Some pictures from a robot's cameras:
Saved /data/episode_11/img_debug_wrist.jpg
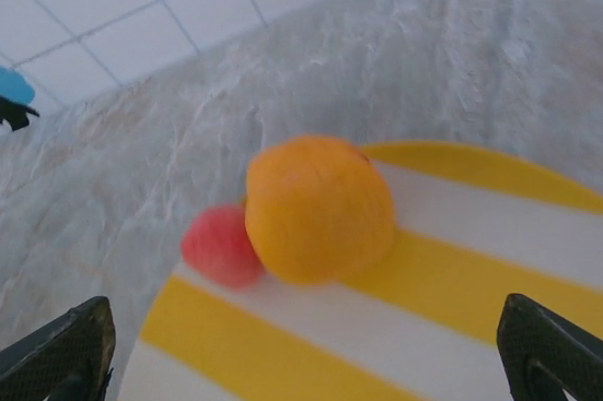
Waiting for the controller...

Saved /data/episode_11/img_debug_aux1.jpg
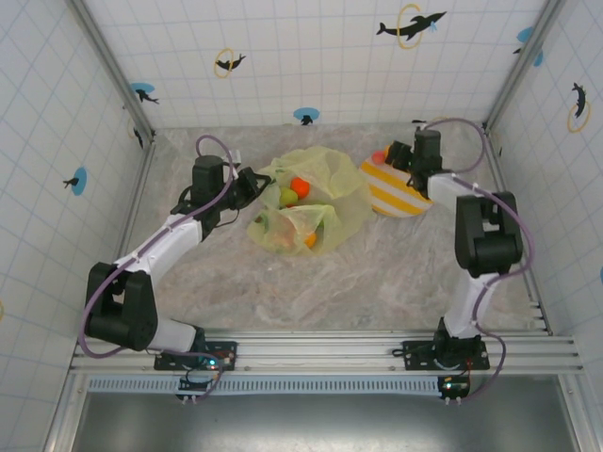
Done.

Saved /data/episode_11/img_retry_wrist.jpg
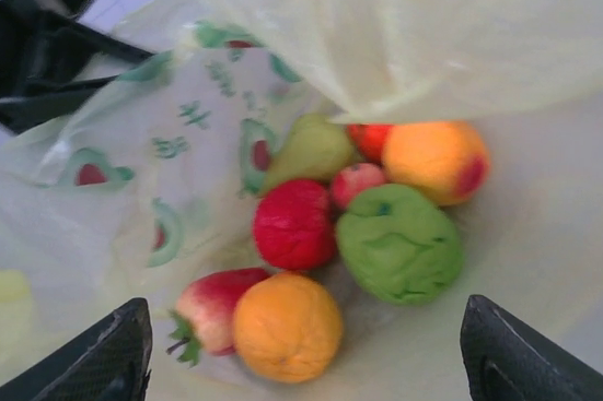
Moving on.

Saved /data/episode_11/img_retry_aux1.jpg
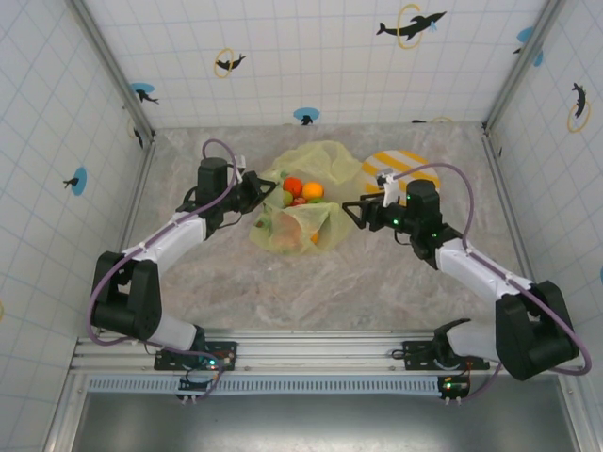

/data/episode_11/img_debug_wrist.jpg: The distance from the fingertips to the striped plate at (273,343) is 11 centimetres.
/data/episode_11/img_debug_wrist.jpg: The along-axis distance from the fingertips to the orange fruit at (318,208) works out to 6 centimetres.
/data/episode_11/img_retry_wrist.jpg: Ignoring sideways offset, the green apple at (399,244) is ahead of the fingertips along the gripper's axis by 13 centimetres.
